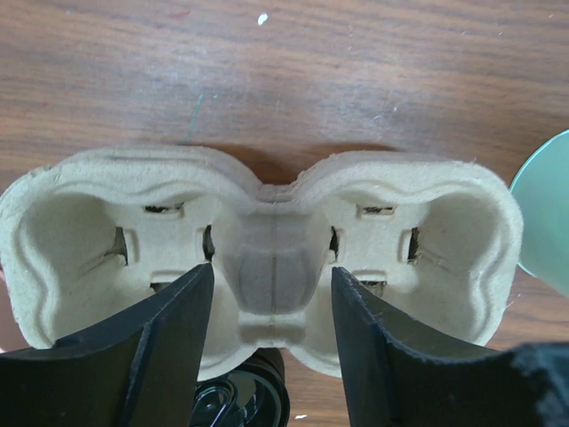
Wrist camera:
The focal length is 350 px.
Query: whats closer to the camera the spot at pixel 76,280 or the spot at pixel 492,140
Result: spot at pixel 76,280
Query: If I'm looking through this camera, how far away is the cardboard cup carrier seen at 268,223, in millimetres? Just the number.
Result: 142
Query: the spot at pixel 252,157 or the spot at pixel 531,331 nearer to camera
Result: spot at pixel 252,157
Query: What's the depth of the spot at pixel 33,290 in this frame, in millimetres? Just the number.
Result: 139
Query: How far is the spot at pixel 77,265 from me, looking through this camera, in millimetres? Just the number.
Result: 155
